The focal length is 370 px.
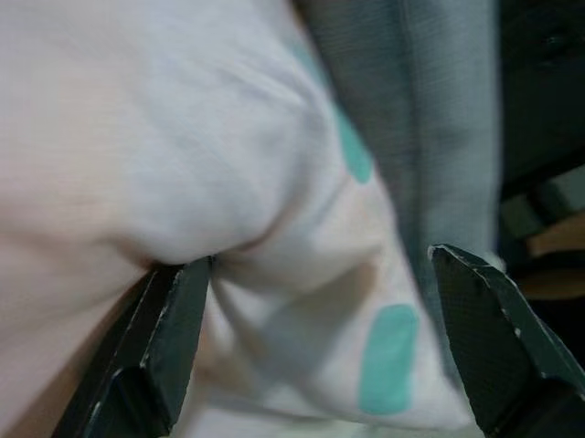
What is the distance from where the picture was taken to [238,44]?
8.9 cm

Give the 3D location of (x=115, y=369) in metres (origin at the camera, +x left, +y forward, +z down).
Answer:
(0.032, 0.065, 0.027)

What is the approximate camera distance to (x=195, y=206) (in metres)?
0.077

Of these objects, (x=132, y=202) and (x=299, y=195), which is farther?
(x=299, y=195)

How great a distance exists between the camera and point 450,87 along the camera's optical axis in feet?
0.517

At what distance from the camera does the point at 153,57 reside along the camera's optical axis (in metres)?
0.075

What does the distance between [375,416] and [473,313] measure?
0.066m

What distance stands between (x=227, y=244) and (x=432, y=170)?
128mm

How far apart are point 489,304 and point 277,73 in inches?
2.98

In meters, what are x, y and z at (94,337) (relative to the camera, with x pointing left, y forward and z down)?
(0.045, 0.082, 0.026)

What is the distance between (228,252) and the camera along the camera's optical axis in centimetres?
10.0

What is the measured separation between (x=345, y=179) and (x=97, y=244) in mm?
68

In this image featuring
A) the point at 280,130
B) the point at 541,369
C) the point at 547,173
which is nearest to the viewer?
the point at 541,369

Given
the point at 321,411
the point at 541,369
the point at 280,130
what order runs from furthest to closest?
the point at 321,411 > the point at 280,130 > the point at 541,369

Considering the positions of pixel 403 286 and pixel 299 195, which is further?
pixel 403 286

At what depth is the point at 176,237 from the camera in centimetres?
7.8

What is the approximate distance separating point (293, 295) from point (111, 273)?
0.055 metres

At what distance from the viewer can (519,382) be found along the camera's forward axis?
7.2 cm

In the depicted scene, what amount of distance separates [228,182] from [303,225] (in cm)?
2.7

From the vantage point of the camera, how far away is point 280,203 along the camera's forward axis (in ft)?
0.307

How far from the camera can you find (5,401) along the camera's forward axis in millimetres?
78

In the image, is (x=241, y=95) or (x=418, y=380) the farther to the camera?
(x=418, y=380)

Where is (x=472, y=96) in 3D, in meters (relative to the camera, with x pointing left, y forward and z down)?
(-0.077, 0.162, -0.054)
